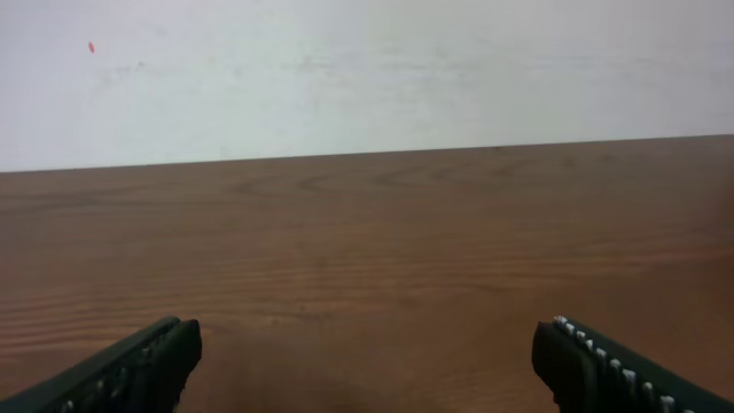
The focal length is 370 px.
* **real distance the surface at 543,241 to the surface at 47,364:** 0.470 m.
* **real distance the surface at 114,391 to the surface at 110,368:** 0.005 m.
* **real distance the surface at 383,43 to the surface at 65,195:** 0.474 m.
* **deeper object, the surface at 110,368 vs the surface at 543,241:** The surface at 543,241.
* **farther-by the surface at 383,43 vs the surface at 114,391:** 0.486 m.
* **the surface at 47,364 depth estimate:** 0.268 m.
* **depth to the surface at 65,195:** 0.470 m.
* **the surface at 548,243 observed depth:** 0.426 m.
